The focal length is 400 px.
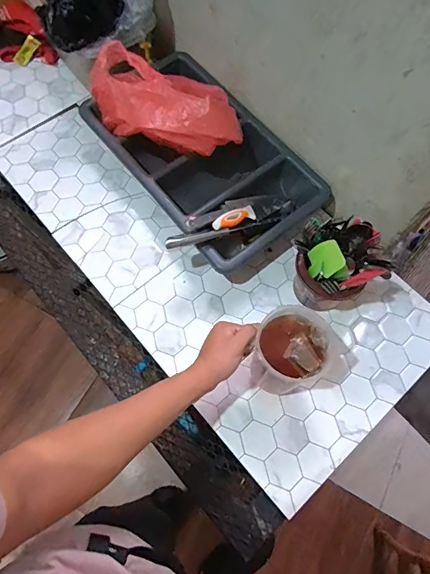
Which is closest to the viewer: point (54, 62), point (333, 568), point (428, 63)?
point (428, 63)

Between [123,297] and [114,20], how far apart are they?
0.56m

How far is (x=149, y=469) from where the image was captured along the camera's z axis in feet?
4.41

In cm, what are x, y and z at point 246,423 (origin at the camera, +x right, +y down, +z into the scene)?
(5.7, 24.8, 72.1)

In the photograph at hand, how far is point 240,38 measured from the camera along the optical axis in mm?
786

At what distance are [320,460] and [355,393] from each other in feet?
0.46

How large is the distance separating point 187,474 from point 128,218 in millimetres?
524

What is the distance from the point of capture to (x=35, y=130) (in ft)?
3.12

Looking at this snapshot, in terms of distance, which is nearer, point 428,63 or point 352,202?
point 428,63

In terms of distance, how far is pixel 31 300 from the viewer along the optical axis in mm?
1542

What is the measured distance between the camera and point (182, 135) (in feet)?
2.44

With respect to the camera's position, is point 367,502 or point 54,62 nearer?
point 54,62

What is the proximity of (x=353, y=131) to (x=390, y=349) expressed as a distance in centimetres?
42.0

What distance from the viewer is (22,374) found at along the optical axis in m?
1.45

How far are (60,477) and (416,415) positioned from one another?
1.38 meters

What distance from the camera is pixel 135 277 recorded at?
819 mm

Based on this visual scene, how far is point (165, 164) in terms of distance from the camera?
809 millimetres

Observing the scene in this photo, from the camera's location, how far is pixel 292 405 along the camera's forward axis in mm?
730

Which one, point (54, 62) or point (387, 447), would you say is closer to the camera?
point (54, 62)

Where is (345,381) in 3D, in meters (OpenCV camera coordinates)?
(0.248, 0.178, 0.752)

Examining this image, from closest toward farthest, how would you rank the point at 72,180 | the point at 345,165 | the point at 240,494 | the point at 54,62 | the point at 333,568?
1. the point at 240,494
2. the point at 345,165
3. the point at 72,180
4. the point at 54,62
5. the point at 333,568

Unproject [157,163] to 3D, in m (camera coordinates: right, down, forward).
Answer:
(-0.118, -0.251, 0.809)

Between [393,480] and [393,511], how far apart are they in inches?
3.65
